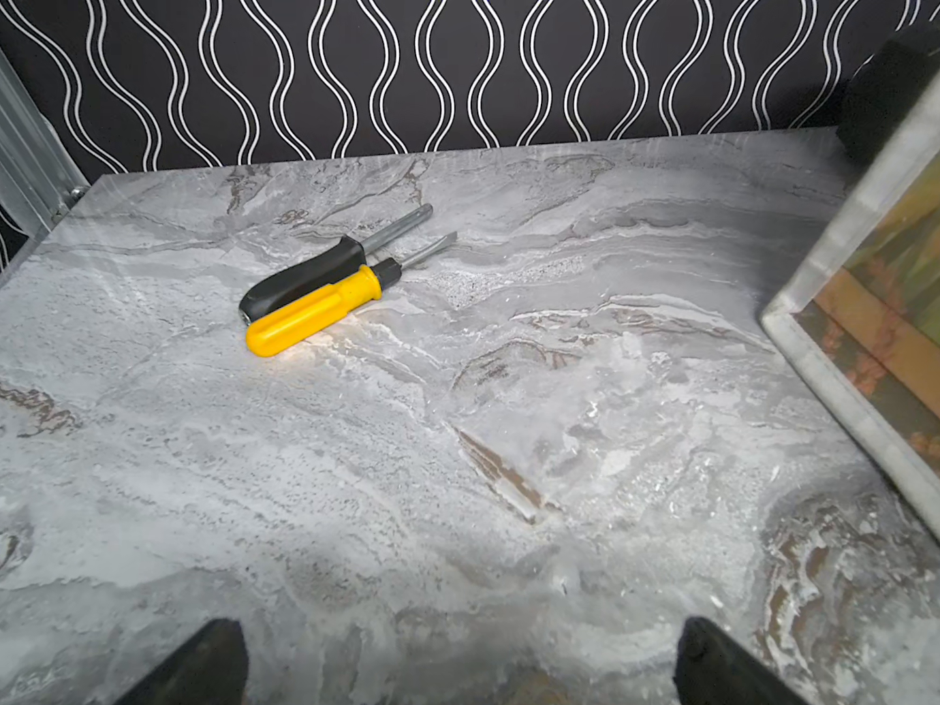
Query: The knife at (313,312): offset from the fingertips, in the hand frame?
Result: 7.7 centimeters to the left, 1.4 centimeters up and 16.8 centimeters forward
